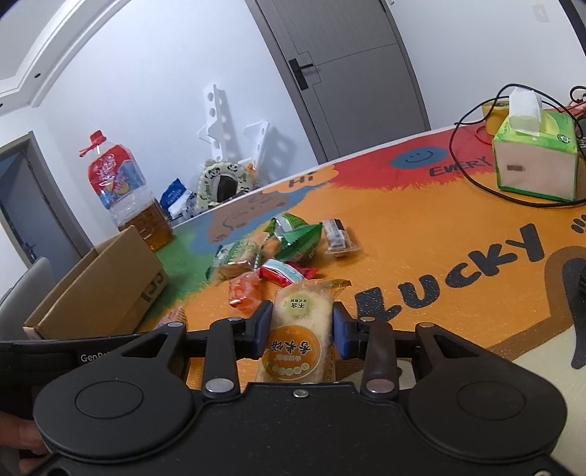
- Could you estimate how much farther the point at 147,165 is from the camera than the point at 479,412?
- 6.3 feet
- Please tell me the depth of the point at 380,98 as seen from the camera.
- 5.4 feet
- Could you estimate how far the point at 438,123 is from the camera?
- 5.0 feet
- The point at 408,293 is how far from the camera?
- 0.6 feet
